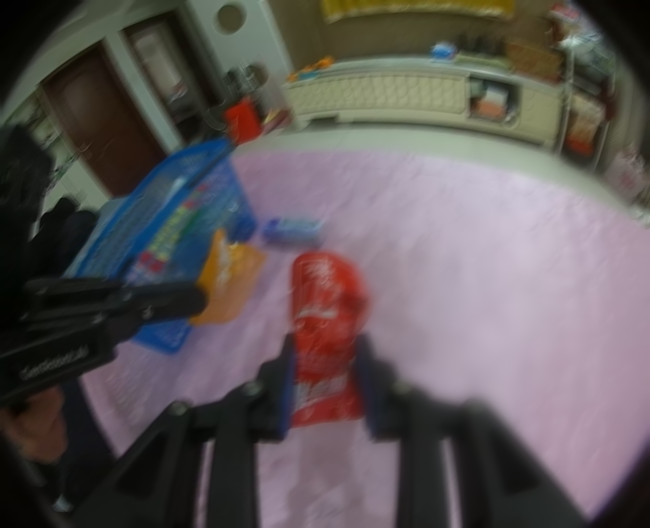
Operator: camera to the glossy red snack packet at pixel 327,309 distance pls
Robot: Approximately 10.1 centimeters.
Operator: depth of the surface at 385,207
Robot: Approximately 27.0 centimeters.
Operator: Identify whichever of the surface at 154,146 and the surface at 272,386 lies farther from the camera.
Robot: The surface at 154,146 is the more distant one.
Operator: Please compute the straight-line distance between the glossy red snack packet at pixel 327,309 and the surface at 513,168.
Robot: Approximately 118.8 centimeters.
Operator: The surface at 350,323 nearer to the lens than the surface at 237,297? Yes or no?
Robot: Yes.
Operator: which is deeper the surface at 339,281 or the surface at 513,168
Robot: I think the surface at 513,168.
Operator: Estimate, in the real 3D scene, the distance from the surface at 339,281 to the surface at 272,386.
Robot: Approximately 5.2 centimeters.
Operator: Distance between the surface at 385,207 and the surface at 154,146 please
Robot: 286.3 centimeters or so.
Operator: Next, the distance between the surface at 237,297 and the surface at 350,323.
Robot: Estimated: 7.4 centimeters.
